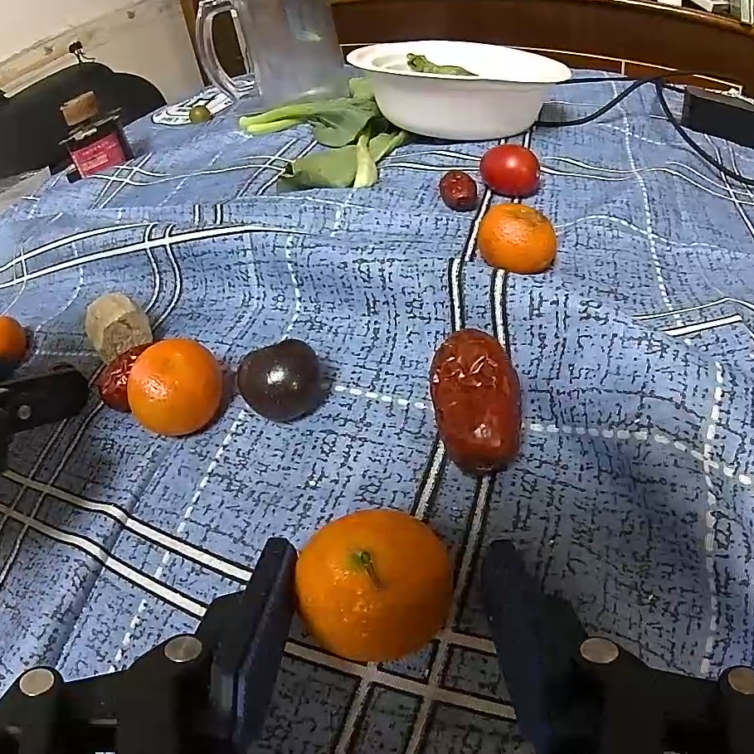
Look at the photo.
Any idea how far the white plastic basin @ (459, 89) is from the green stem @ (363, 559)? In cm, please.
That's roughly 27.0 cm.
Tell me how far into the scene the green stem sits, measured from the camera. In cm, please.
Approximately 10.2 cm.
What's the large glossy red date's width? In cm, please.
It measures about 2.5 cm.
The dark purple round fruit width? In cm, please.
I'd say 2.8 cm.
